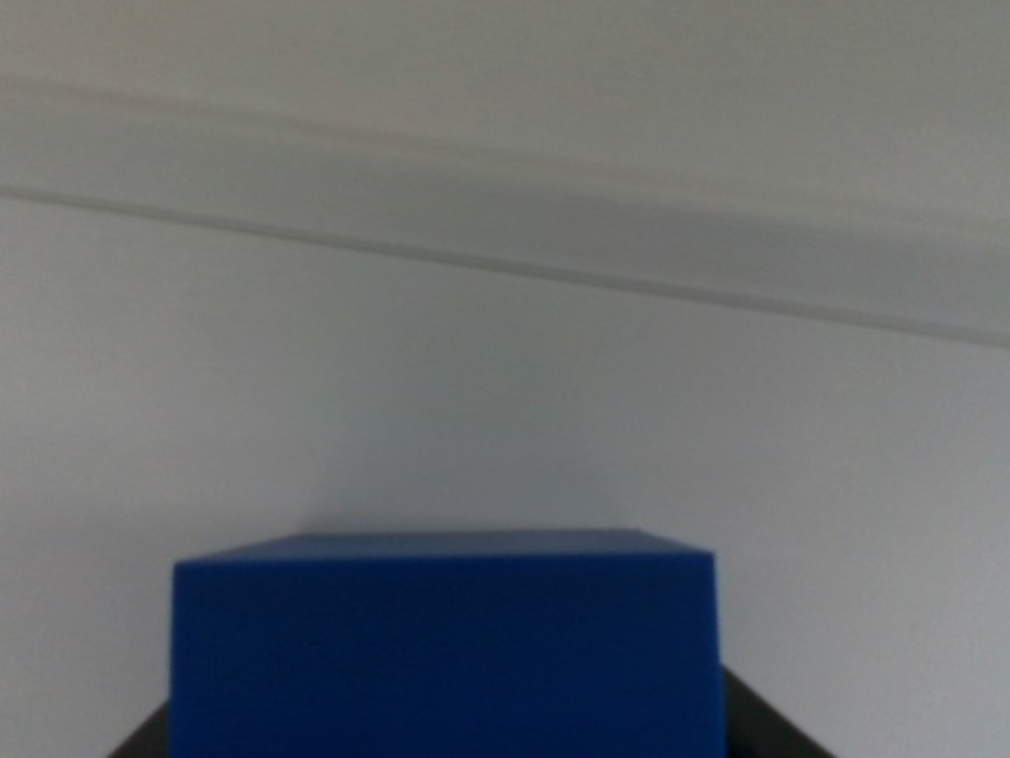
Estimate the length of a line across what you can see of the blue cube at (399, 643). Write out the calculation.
True size ≈ 5.1 cm
Edge pixels: (171, 643), (718, 643)
Apparent size = 718 - 171 = 547 px
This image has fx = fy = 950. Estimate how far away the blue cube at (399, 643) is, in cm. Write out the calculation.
Distance from the camera = focal length × true size / apparent size = 950 × 5.1 / 547 = 8.9 cm
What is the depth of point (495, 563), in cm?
8.8
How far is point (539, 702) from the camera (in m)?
0.087
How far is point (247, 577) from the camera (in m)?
0.089
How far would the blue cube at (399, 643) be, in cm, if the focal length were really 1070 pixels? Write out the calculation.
Distance from the camera = focal length × true size / apparent size = 1070 × 5.1 / 547 = 10.0 cm
